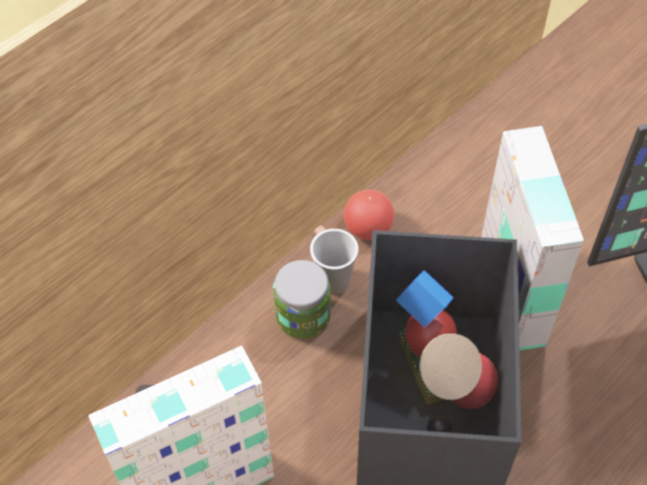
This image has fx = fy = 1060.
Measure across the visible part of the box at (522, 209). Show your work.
Real size ≈ 25.9 cm
Edges: (500, 143), (557, 313)
Size in the image = √((557 - 500)² + (313 - 143)²) = 179 px
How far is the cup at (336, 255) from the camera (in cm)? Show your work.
Real size ≈ 8.6 cm
Edges: (323, 231), (350, 279)
Size in the image = √((350 - 323)² + (279 - 231)²) = 55 px
Depth = focal length × real size / size in the image = 1060 × 8.6 / 55 = 165.7 cm
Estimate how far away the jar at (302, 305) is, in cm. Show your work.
Real size ≈ 12.2 cm
Edges: (302, 260), (302, 338)
Size in the image = 338 - 260 = 78 px
Depth = focal length × real size / size in the image = 1060 × 12.2 / 78 = 165.8 cm
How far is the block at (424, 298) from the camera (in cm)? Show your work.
Real size ≈ 5.6 cm
Edges: (410, 284), (439, 313)
Size in the image = √((439 - 410)² + (313 - 284)²) = 41 px
Depth = focal length × real size / size in the image = 1060 × 5.6 / 41 = 144.8 cm
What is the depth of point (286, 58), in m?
1.94
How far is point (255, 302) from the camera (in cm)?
166.6
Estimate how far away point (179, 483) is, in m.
1.36
